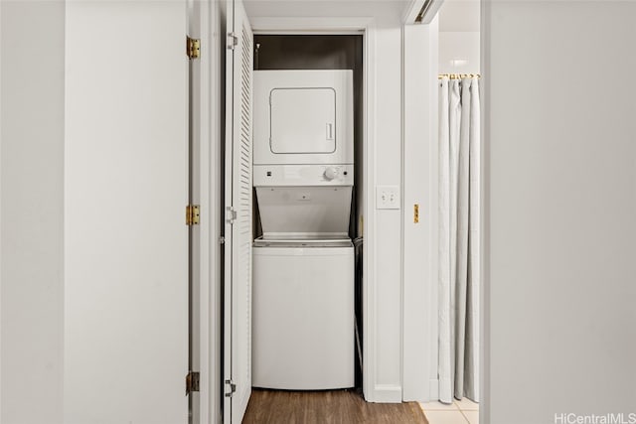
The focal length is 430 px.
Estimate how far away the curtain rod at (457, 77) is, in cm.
241.6
